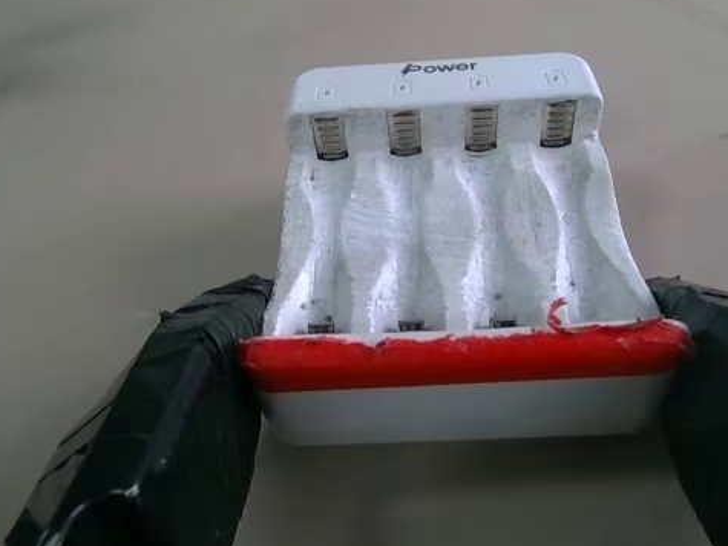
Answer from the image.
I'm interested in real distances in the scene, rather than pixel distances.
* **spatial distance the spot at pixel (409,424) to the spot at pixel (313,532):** 2 cm
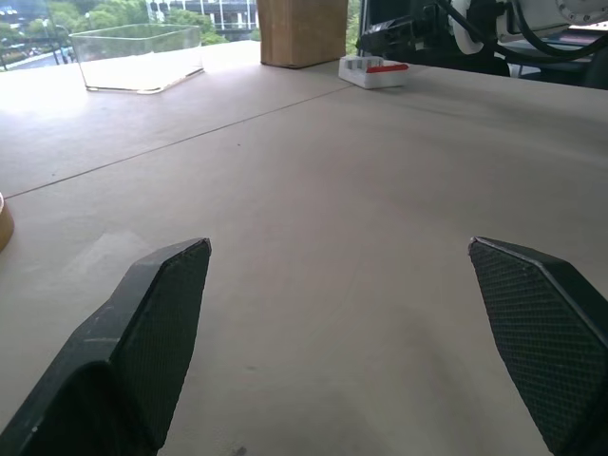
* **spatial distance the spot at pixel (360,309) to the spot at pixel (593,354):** 9 cm
